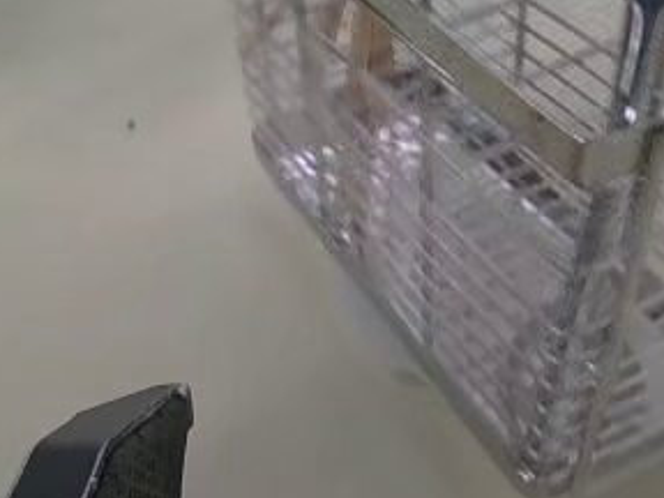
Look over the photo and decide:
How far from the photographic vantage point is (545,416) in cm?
23.4

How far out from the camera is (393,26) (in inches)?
9.30

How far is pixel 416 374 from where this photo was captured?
0.308 m

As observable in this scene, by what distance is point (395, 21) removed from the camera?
0.756ft

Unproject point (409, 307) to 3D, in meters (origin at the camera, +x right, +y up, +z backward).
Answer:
(0.026, -0.020, -0.312)

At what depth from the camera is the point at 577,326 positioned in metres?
0.210

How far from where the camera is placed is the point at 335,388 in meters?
0.309

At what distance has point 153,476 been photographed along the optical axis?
8.3 centimetres

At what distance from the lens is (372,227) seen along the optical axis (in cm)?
32.1

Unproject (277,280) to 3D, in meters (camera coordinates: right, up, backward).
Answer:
(-0.021, -0.012, -0.352)

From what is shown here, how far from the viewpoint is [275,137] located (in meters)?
0.371

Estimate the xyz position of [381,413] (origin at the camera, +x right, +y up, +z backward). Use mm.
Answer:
(16, -55, -299)
